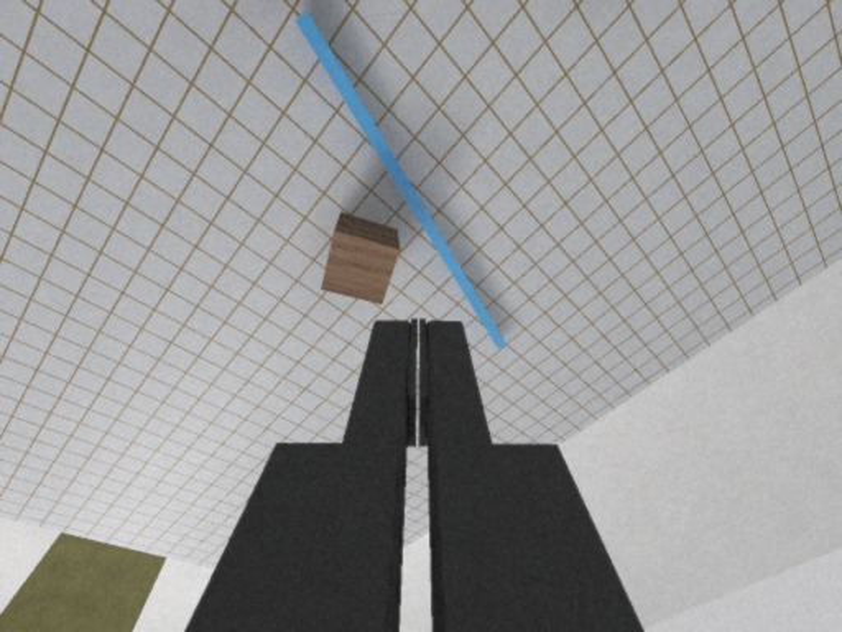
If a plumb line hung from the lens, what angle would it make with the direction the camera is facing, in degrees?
32
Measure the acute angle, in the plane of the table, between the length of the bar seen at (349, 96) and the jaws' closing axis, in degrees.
58
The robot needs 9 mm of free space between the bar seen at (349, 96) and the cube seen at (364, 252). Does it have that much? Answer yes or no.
Yes
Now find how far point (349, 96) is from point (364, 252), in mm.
99
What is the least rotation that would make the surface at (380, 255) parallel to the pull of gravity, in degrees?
90
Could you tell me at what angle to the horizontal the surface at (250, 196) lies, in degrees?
0
